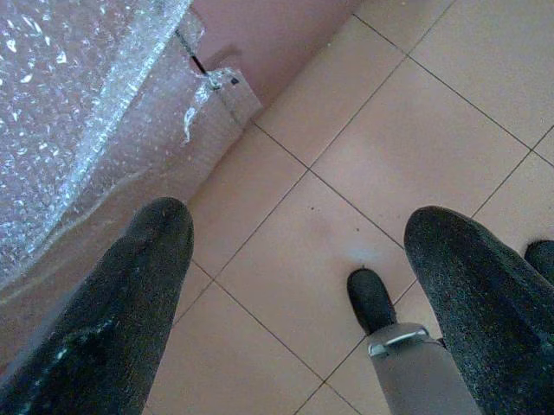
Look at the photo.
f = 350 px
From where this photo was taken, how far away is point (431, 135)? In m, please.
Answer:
0.658
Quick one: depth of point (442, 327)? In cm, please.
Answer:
8.7
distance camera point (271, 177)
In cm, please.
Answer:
69.1
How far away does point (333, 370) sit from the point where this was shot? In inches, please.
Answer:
26.0
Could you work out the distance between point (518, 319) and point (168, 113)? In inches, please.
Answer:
14.0
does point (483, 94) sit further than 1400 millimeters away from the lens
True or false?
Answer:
False
